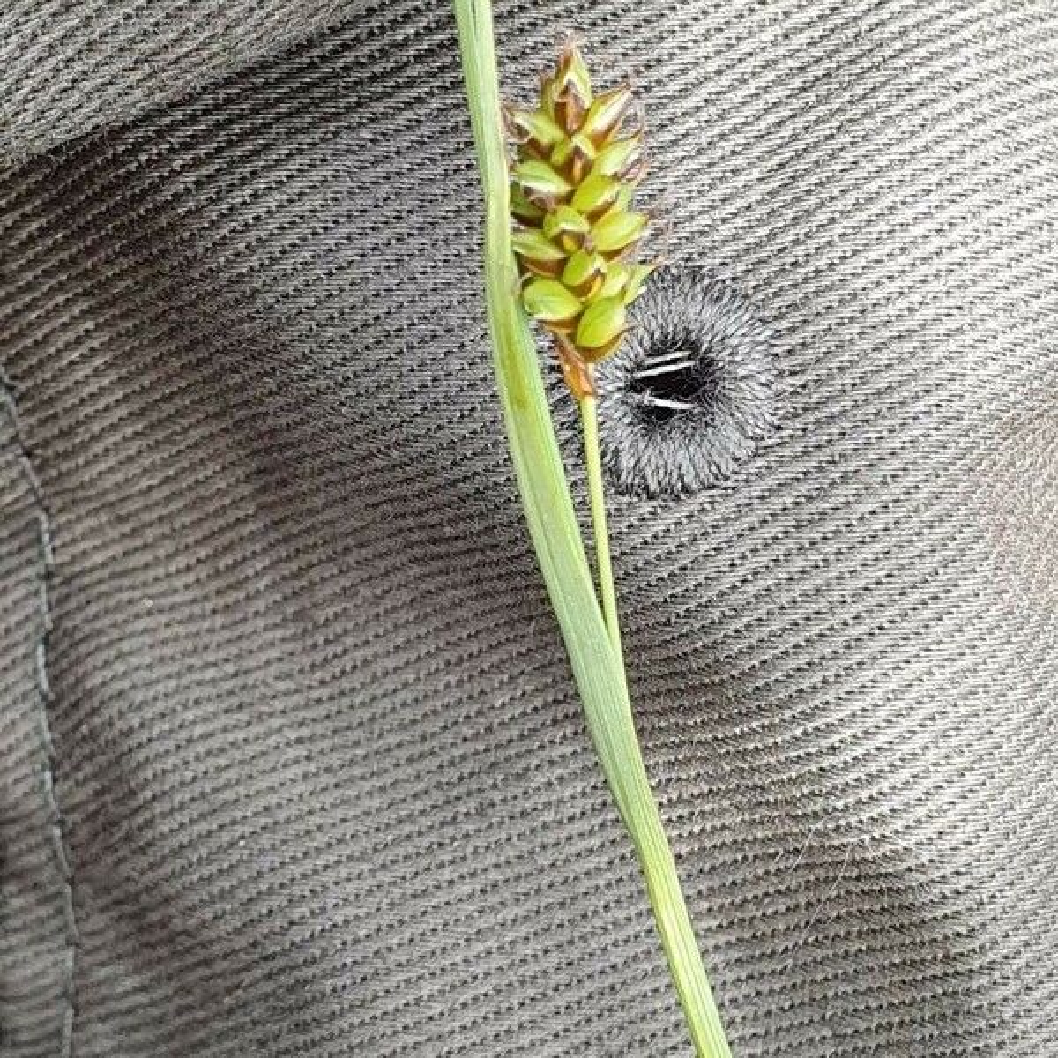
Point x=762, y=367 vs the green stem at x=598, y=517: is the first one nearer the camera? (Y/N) N
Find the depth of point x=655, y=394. About 0.120 m
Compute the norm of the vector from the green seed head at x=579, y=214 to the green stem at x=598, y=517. About 0.012 m
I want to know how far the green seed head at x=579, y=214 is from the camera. About 0.083 m
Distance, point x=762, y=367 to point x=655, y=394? About 0.006 m
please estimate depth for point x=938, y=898 About 0.122 m
